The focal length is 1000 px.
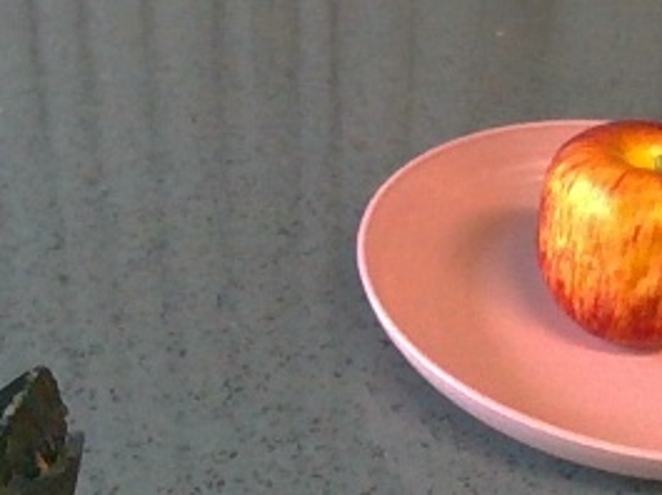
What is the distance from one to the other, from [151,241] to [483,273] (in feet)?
0.431

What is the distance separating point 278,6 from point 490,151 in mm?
264

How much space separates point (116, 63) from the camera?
1.808 feet

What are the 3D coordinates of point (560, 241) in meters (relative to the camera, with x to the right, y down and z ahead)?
(0.074, -0.002, 0.318)

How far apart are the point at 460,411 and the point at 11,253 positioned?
188 mm

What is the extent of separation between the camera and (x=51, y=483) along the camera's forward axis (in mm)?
96

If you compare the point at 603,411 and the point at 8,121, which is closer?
the point at 603,411

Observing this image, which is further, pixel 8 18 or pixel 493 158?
pixel 8 18

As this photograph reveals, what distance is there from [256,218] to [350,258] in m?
0.049

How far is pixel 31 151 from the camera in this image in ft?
1.527

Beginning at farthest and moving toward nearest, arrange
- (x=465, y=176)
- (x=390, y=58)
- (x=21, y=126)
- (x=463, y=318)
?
(x=390, y=58) > (x=21, y=126) > (x=465, y=176) > (x=463, y=318)

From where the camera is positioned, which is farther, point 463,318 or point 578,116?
point 578,116

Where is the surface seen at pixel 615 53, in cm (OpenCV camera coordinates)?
(16.4, -11.2, 56.1)

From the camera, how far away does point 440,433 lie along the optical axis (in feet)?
1.007

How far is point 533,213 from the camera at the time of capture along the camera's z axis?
400 millimetres

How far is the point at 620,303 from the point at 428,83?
0.247 meters

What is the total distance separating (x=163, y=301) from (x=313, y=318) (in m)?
0.056

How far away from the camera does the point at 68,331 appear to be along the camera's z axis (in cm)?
35.2

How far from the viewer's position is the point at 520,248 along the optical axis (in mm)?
381

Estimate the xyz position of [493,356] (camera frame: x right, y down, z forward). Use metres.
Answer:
(0.054, 0.035, 0.329)

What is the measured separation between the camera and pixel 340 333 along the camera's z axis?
34.7cm

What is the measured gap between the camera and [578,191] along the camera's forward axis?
0.309 metres

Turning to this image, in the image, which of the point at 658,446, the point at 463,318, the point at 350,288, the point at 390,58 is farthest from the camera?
the point at 390,58
